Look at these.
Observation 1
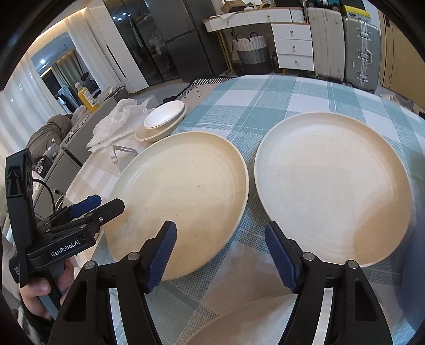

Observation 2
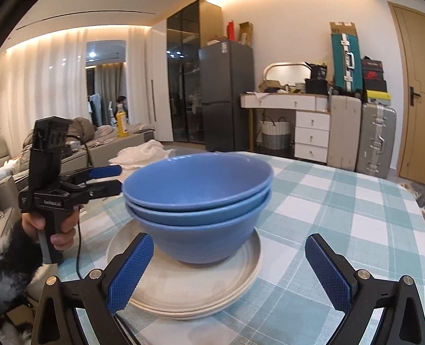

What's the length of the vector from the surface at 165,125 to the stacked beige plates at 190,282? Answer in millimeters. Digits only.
3780
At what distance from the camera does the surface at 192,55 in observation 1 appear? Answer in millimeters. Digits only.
1636
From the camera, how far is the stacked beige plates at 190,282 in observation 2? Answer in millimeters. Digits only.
212
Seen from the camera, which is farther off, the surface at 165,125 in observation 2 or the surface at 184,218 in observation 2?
surface at 165,125 in observation 2
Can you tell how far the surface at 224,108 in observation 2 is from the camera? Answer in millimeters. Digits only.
2462
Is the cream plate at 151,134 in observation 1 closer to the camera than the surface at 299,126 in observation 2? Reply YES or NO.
YES.
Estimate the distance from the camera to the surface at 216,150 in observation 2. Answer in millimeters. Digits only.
2843
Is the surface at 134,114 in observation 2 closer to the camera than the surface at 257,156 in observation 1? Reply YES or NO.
NO.
